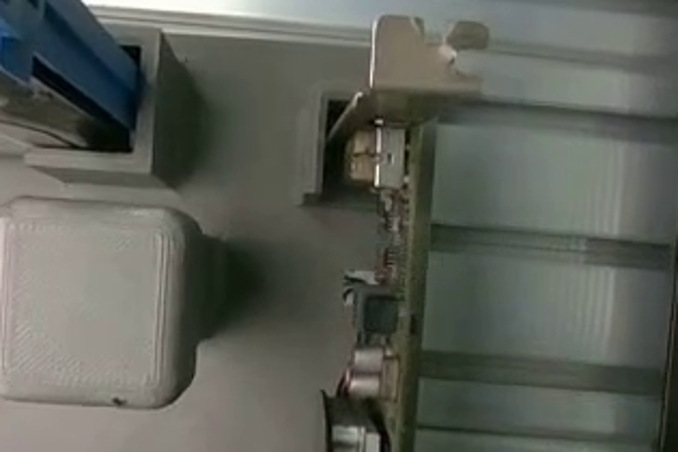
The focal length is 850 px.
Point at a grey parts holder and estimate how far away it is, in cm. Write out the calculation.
Position in the image: (115, 339)
Endpoints: (95, 406), (106, 206)
Apparent span = sqrt((106 - 95)^2 + (406 - 206)^2) = 200 px
Actual span: about 2.8 cm
Distance = focal length * actual span / apparent span = 850 * 2.8 / 200 = 11.9 cm
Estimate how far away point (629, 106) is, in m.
0.26
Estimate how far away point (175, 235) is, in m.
0.12
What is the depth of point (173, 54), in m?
0.23
